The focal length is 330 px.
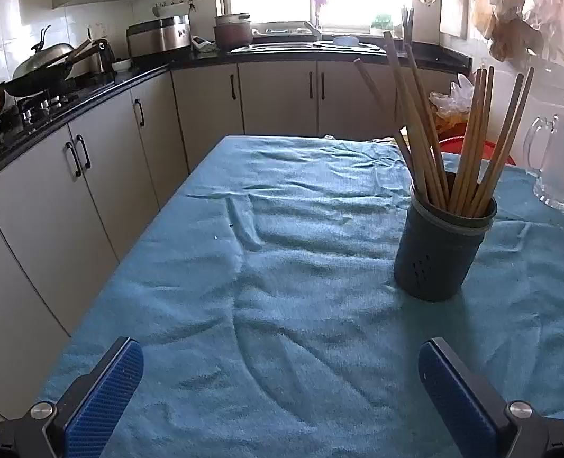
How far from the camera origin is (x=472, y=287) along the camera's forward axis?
0.971 ft

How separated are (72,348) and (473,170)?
1.353 feet

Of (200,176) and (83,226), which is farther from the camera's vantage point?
(83,226)

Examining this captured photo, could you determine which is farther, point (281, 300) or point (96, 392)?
point (281, 300)

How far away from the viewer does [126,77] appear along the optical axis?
119.9cm

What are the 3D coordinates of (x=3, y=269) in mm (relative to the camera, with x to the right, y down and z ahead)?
(-760, 98, 640)

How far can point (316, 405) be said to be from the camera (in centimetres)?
21.2

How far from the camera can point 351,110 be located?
56.32 inches

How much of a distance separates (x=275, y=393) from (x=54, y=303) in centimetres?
97.1

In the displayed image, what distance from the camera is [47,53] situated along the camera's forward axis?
86.5 centimetres

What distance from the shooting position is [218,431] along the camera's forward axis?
19.5 cm

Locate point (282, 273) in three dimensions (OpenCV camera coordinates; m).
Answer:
(0.000, 0.044, 0.323)

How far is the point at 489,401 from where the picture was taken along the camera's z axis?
66mm

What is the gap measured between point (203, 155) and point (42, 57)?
3.369ft

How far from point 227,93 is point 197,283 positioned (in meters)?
1.381

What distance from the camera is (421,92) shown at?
0.848ft

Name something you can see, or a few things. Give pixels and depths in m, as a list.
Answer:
- blue tablecloth (284, 317): 0.279 m
- dark perforated utensil holder (442, 249): 0.248 m

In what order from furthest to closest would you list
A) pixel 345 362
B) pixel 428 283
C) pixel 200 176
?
1. pixel 200 176
2. pixel 428 283
3. pixel 345 362
